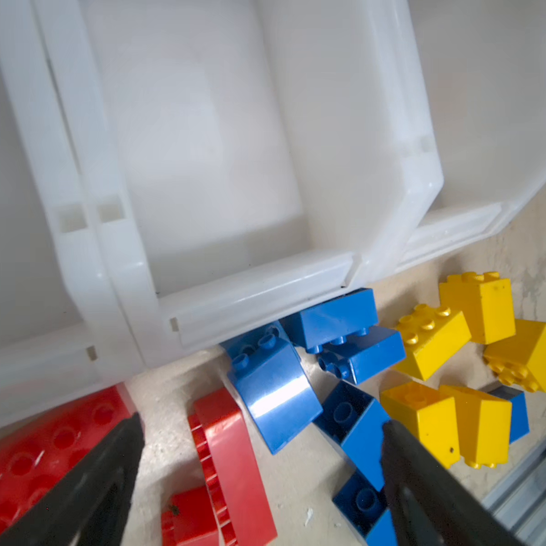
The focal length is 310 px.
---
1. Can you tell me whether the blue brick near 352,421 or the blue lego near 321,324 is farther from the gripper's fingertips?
The blue brick
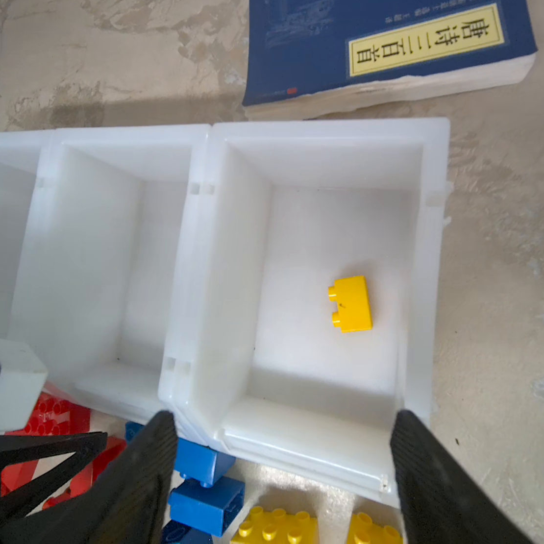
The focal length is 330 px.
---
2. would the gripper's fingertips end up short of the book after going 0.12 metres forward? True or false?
True
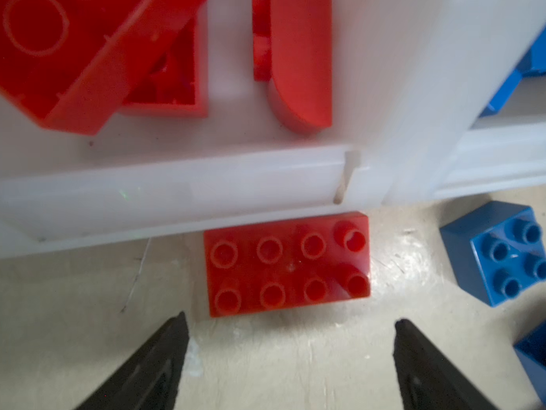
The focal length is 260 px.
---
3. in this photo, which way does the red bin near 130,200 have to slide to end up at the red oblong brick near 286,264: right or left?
Right
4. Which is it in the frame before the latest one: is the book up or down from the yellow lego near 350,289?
Up
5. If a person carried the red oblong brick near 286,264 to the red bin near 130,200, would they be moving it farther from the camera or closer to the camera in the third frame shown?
Closer
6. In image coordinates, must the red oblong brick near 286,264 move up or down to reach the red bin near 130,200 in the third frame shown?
Up
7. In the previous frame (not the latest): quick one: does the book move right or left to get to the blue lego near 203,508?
Left
